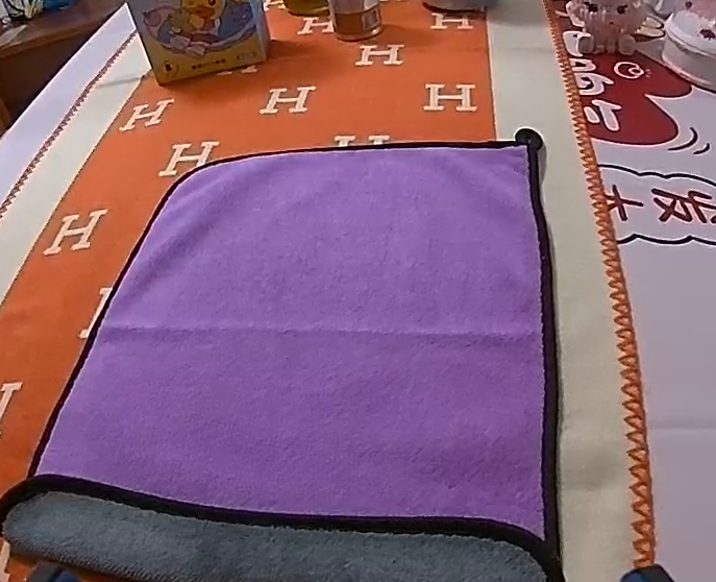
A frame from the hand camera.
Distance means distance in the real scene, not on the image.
### How much is the distance from the spot at column 77, row 349 to the spot at column 368, row 437?
roughly 21.5 centimeters

### 16 centimeters: is the spot at column 402, row 336 farther than that from the camera? Answer yes or no.
yes

### How far is the spot at column 77, row 349 from where the picture was taken?
roughly 40.2 centimeters

